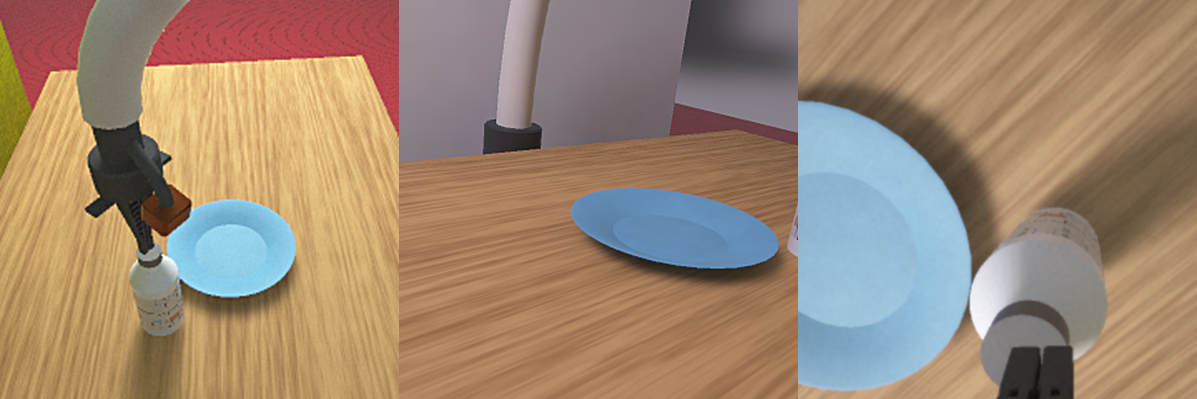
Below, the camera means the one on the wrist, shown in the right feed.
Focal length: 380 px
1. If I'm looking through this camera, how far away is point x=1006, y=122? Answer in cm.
Roughly 25.3 cm
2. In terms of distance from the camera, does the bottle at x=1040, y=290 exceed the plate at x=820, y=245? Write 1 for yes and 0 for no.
0
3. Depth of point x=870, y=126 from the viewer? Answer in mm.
Roughly 253 mm
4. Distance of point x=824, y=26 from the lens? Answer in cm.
Roughly 27.2 cm
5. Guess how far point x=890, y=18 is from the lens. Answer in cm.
Roughly 26.2 cm
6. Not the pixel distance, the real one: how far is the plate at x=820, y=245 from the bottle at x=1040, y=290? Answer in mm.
Roughly 199 mm
